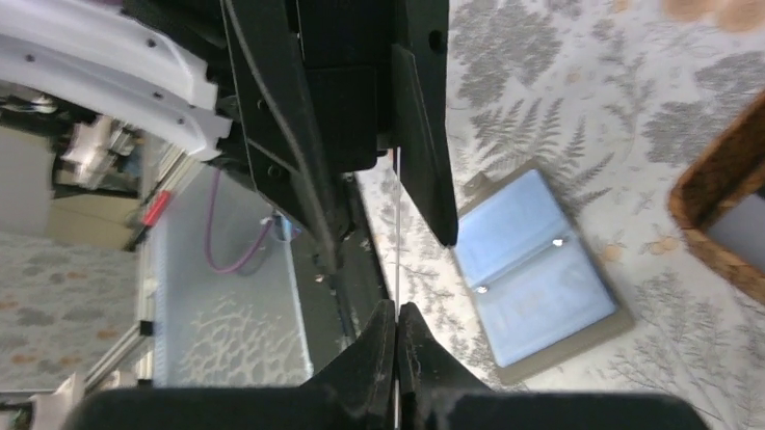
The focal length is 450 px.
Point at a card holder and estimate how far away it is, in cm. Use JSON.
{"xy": [551, 311], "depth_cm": 31.9}
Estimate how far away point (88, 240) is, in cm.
217.8
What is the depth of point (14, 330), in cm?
175.6
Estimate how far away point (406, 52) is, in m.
0.172
